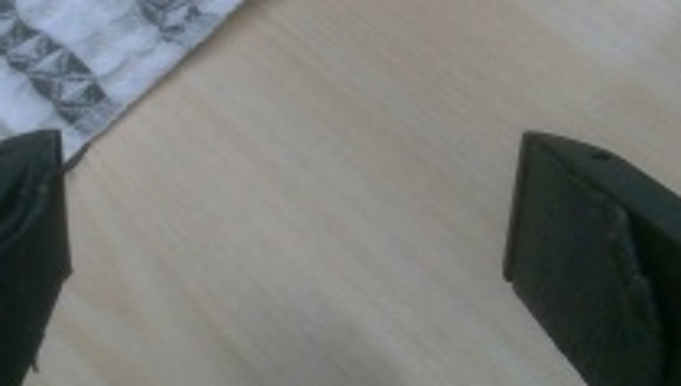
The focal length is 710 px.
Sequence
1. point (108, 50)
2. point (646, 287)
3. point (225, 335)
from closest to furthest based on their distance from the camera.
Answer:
point (646, 287) < point (225, 335) < point (108, 50)

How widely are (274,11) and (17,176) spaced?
0.115 m

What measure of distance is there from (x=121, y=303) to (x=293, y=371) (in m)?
0.037

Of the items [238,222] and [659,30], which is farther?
[659,30]

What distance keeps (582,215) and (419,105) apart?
86 mm

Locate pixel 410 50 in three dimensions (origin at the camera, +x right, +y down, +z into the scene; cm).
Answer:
(1.7, -3.6, 18.0)

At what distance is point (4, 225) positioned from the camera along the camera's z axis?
0.233ft

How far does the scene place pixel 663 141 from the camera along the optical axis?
176mm

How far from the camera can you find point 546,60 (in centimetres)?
18.3

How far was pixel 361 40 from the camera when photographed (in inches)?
7.08

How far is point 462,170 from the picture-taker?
0.166 metres

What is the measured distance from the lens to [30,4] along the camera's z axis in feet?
0.557

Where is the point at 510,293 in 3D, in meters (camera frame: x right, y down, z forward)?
(0.034, 0.020, 0.154)

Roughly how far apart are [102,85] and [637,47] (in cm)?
13.4

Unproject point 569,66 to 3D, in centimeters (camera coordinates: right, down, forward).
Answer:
(5.5, -3.2, 18.3)

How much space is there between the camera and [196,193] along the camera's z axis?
0.507 feet

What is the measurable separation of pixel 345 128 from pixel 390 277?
0.122 feet

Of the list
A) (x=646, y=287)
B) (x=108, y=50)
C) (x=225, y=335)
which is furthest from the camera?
(x=108, y=50)

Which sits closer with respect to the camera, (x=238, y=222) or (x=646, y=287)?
(x=646, y=287)

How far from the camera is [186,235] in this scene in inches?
5.90

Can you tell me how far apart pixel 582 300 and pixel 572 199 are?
0.012m

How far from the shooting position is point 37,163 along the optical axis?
0.083 metres
